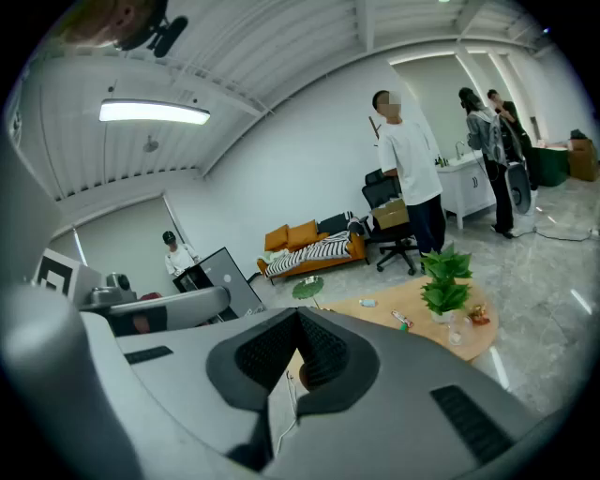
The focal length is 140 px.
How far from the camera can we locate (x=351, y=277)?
1709 millimetres

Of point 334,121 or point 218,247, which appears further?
point 218,247

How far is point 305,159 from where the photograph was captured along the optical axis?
81.75 inches

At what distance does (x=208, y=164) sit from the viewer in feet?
8.577

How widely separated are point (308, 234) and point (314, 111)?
194.9 centimetres

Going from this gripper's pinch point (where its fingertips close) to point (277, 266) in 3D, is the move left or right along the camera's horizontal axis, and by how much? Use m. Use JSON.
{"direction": "left", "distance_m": 0.333}

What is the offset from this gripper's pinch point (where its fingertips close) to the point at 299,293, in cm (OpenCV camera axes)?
(1.4, 21.8, 56.7)

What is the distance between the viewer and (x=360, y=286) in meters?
1.481

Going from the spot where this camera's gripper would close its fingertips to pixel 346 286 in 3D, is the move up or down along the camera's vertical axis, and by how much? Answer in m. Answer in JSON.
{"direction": "down", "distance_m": 0.512}

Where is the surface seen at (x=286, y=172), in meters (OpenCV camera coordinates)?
(-0.194, -1.118, 2.255)

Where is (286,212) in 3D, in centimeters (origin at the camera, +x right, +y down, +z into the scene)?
(-20.9, -47.6, 253.3)

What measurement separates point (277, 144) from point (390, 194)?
1.903 meters

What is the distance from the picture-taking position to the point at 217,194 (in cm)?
296.2

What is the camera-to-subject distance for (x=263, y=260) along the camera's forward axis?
242.9 centimetres

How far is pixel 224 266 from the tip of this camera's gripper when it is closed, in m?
1.536

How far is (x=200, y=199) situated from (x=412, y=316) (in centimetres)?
366.0

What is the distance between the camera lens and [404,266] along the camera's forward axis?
53.45 inches

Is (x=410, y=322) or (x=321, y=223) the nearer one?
(x=410, y=322)

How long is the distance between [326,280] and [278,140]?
233.3cm

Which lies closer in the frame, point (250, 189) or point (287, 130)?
point (287, 130)

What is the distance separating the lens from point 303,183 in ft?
7.329

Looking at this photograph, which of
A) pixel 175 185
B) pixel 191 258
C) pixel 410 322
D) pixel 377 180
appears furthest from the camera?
pixel 175 185

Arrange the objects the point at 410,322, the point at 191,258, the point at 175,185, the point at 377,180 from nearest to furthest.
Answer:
1. the point at 410,322
2. the point at 377,180
3. the point at 191,258
4. the point at 175,185

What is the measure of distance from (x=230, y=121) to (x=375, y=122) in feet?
7.490

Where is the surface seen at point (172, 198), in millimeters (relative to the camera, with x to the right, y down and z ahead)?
(-2431, -789, 2196)

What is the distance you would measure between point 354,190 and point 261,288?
240.7 cm

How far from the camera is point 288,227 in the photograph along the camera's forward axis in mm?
2581
